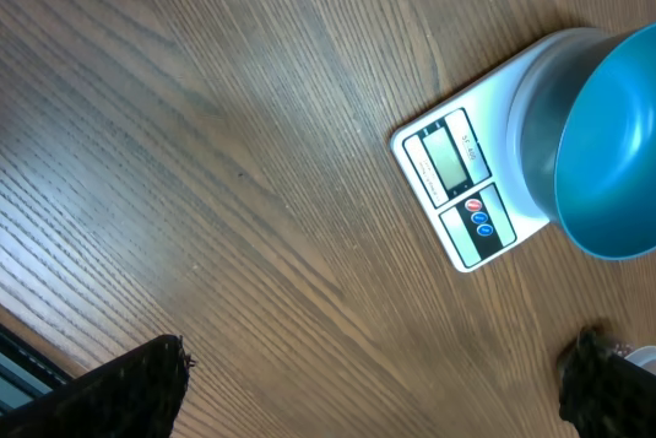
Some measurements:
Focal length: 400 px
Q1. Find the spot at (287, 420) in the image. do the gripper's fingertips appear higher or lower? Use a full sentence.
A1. The gripper's fingertips are higher in the image.

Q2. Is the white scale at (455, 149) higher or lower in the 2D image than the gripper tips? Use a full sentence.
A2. In the 2D image, the white scale at (455, 149) appears higher than the gripper tips.

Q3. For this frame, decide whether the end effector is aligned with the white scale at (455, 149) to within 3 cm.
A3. Nope.

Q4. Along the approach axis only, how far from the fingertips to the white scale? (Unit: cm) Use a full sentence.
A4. Along the gripper's pointing direction, the white scale lies ahead of the fingertips by 23.9 cm.

